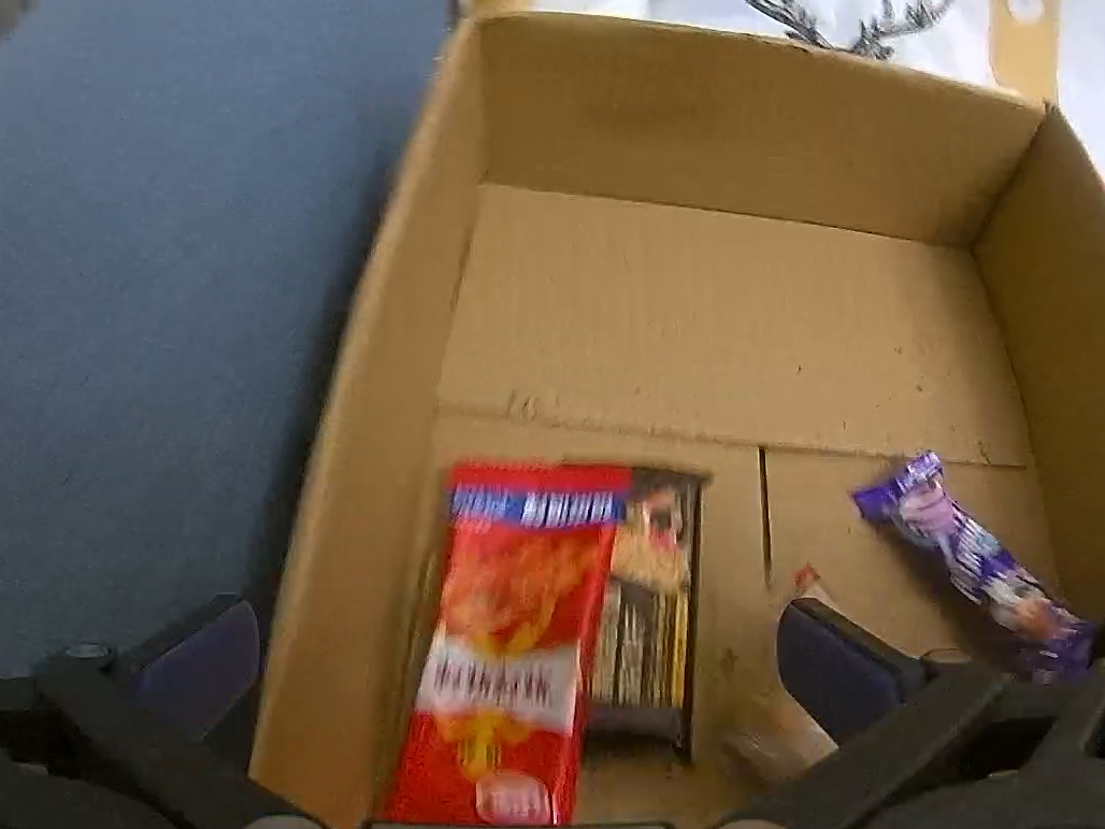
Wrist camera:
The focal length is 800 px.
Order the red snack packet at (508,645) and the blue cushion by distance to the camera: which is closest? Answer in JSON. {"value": "blue cushion"}
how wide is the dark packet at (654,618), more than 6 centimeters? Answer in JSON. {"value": false}
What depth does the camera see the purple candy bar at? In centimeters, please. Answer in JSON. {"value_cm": 26.1}
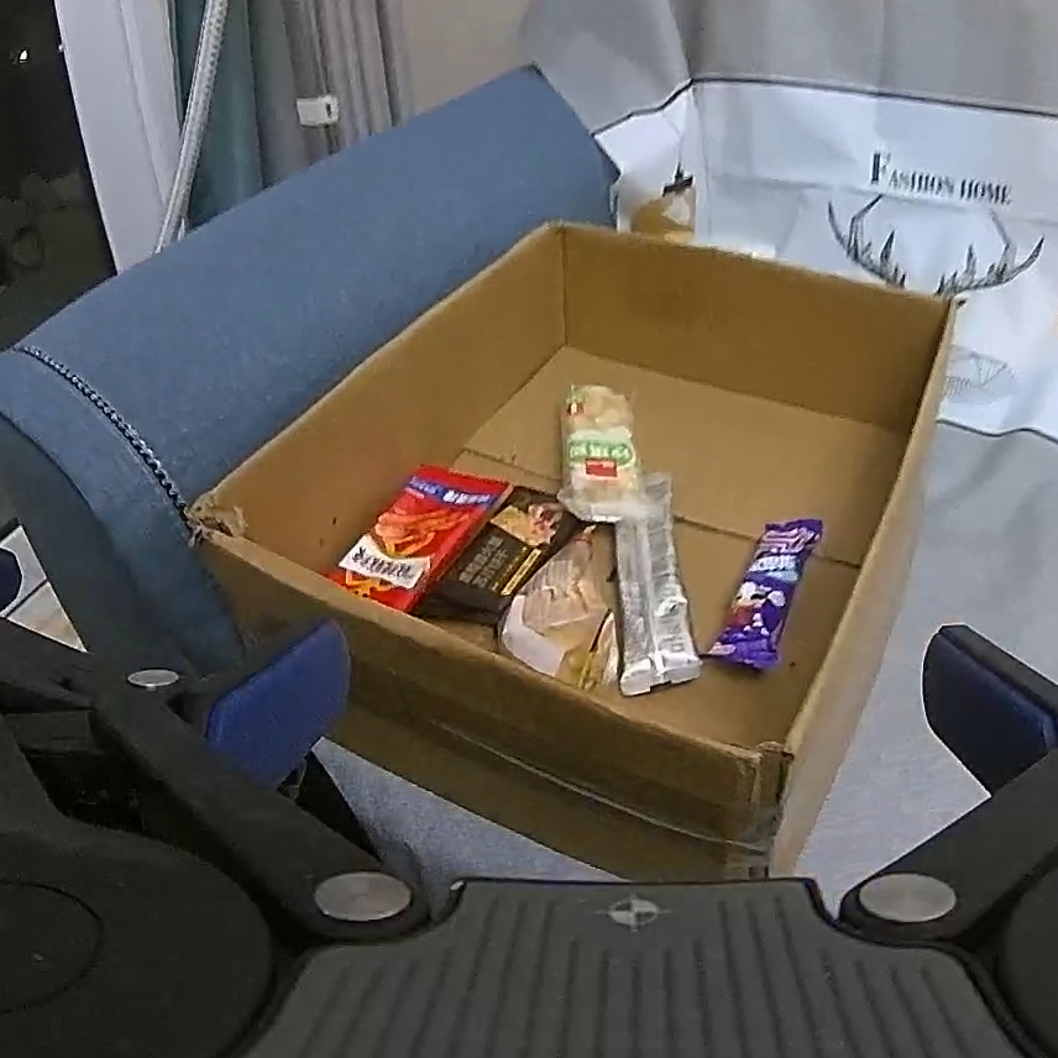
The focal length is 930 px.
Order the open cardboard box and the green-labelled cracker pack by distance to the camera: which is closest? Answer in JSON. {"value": "open cardboard box"}
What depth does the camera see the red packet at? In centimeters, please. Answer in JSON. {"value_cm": 48.7}
